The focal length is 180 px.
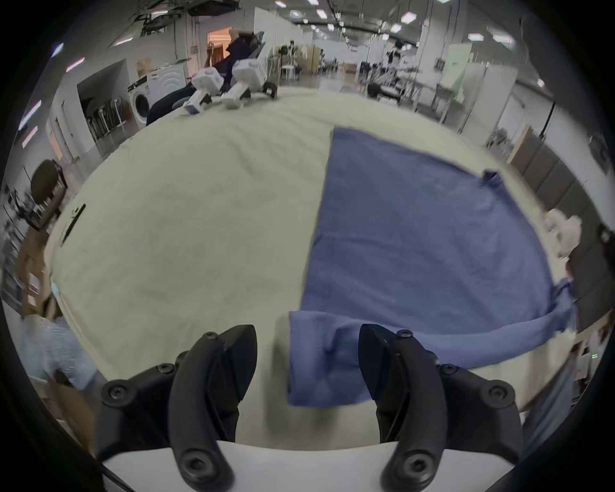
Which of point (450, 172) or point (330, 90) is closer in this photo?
point (450, 172)

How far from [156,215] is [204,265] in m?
0.11

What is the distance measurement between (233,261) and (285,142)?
214mm

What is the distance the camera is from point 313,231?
0.16m

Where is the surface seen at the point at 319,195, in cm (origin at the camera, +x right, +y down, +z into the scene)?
(1.2, -5.4, 18.7)

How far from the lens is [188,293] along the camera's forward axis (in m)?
0.12

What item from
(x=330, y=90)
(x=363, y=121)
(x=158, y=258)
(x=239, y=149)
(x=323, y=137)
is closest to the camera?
(x=158, y=258)

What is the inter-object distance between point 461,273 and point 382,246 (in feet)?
0.32

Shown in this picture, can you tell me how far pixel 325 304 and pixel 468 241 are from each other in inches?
7.87

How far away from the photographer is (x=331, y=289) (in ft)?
0.43

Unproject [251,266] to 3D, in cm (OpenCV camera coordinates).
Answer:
(-4.4, 1.6, 13.7)

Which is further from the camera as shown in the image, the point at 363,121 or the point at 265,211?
the point at 363,121

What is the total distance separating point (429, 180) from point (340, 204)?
0.593 feet

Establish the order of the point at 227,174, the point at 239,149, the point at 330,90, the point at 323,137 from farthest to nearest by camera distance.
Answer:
the point at 330,90 > the point at 323,137 > the point at 239,149 > the point at 227,174

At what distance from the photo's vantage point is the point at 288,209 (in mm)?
173

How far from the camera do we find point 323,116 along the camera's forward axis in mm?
354

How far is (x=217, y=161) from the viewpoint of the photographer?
0.720 ft

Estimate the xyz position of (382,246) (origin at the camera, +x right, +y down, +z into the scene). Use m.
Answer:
(0.068, 0.000, 0.156)

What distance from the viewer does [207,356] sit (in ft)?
0.20

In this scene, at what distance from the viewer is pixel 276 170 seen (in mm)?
209

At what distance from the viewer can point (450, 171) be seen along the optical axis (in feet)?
0.91

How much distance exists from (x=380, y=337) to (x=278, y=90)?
84.6 centimetres

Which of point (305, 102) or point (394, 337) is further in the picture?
point (305, 102)
